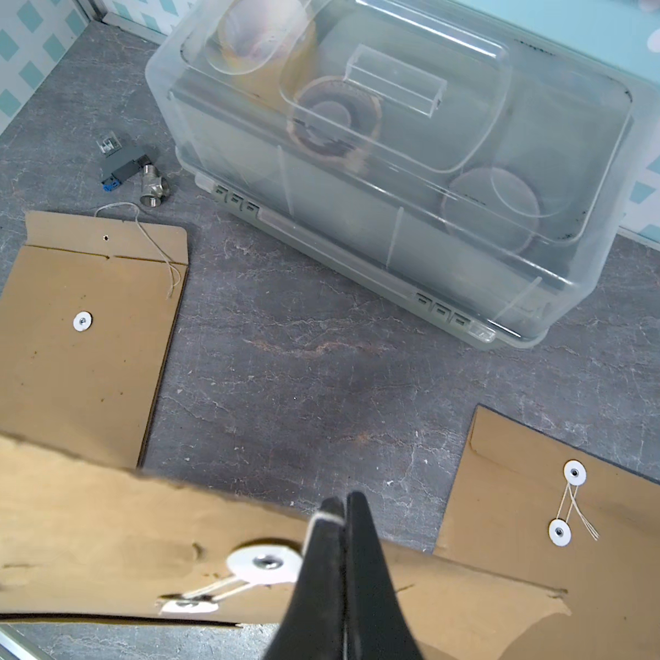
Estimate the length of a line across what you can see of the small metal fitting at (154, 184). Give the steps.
Physical size ≈ 5.5 cm
Edges: (154, 207), (155, 167)
Size in the image = √((155 - 154)² + (207 - 167)²) = 40 px
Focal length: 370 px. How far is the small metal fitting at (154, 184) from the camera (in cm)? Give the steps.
Depth = focal length · physical size / size in the image = 370 · 5.5 / 40 = 50.9 cm
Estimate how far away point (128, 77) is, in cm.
58.7
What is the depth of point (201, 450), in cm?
43.9
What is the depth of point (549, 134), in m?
0.288
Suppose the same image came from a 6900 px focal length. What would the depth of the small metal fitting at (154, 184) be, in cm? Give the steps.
Depth = focal length · physical size / size in the image = 6900 · 5.5 / 40 = 948.8 cm
